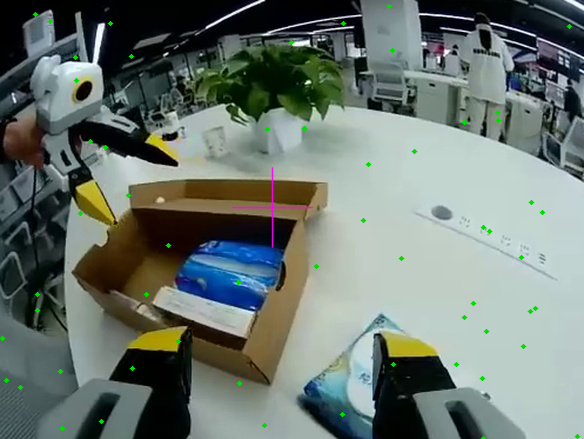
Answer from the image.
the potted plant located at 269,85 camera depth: 52.4 cm
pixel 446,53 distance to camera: 390.9 cm
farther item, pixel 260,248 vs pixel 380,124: Pixel 380,124
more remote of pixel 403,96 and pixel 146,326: Pixel 403,96
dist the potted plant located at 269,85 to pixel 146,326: 54.0 cm
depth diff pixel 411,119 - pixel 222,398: 64.3 cm
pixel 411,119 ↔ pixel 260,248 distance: 86.2 cm
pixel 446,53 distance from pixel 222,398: 650.5 cm
